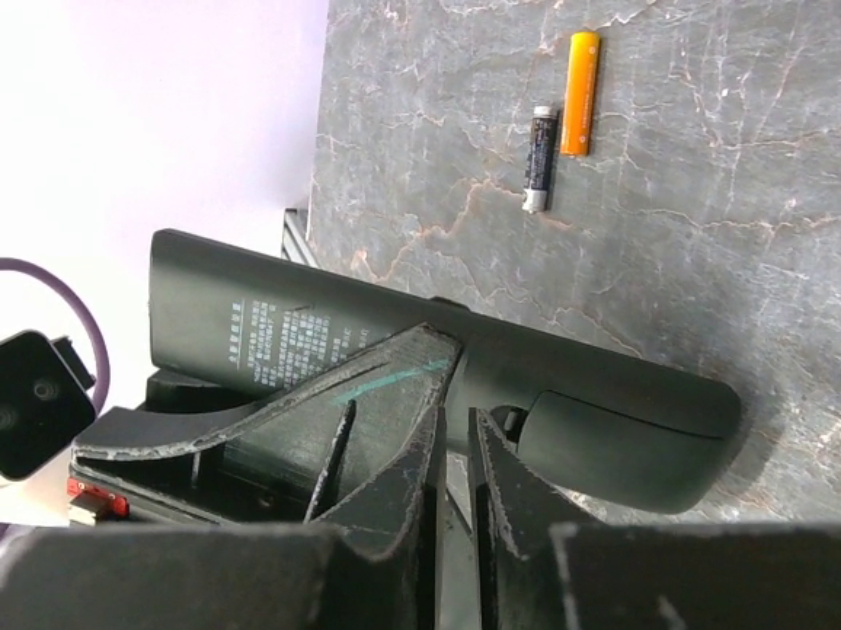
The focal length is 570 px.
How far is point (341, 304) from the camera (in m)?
0.165
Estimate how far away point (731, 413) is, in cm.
16.4
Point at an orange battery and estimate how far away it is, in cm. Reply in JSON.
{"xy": [584, 51], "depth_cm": 20.6}
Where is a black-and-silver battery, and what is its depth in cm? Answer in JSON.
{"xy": [539, 175], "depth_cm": 23.6}
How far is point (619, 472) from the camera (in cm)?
16.5
